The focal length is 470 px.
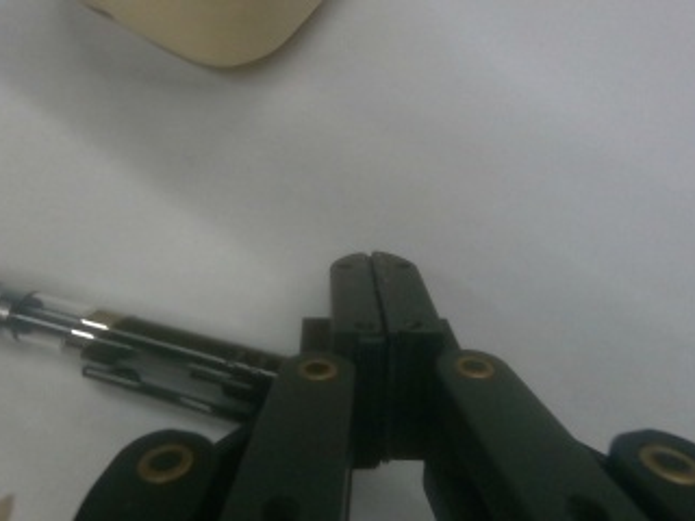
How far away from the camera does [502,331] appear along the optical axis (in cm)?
11.7

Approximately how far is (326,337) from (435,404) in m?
0.021

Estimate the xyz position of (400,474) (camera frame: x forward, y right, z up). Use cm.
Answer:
(10.2, 1.1, -4.6)

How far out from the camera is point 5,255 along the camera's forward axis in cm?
11.1

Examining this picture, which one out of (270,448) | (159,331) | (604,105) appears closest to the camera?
(270,448)

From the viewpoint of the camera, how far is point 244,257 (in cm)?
11.7

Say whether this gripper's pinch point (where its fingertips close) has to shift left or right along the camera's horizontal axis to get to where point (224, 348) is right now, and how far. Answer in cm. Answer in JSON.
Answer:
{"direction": "left", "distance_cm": 2.6}

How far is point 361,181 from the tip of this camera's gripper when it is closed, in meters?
0.032

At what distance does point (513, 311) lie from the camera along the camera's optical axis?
0.390 feet

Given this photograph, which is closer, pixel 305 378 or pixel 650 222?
pixel 305 378

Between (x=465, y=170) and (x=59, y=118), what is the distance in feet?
0.372

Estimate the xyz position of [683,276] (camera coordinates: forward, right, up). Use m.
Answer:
(0.127, 0.088, -0.004)

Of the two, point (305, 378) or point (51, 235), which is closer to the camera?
point (305, 378)

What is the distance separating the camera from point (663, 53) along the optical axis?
15.7cm

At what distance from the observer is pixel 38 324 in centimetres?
10.4

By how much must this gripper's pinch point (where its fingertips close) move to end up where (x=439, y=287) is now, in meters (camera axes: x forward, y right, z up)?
(0.007, 0.019, 0.000)

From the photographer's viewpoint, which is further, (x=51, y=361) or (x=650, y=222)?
(x=650, y=222)

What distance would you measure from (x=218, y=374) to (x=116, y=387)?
36mm

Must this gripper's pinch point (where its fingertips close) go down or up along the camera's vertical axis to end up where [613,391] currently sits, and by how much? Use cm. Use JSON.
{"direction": "down", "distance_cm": 2.5}

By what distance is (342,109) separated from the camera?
136mm

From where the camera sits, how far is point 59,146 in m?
0.123

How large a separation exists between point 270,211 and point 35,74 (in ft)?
0.265

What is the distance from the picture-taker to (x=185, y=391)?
0.084 m

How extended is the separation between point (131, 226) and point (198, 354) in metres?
0.050

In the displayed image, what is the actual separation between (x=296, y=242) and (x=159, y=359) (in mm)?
45

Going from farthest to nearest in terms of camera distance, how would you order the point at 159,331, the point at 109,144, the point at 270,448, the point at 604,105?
the point at 604,105 → the point at 109,144 → the point at 159,331 → the point at 270,448

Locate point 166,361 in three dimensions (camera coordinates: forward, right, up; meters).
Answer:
(0.086, -0.034, -0.019)
